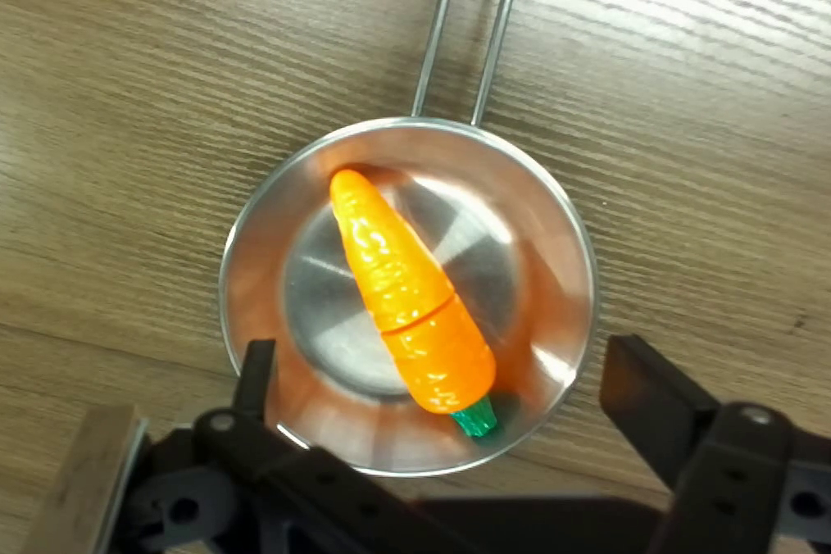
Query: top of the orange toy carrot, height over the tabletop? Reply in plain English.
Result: Measured up from the tabletop, the highest point of the orange toy carrot is at 3.8 centimetres.
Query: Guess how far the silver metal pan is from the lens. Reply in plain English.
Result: The silver metal pan is at a depth of 23.5 centimetres.
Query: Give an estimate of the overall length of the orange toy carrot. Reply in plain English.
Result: The true length of the orange toy carrot, not its pixel size, is 11.5 centimetres.
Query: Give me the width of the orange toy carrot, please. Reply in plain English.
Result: Width-wise, the orange toy carrot comes in at 3.1 centimetres.
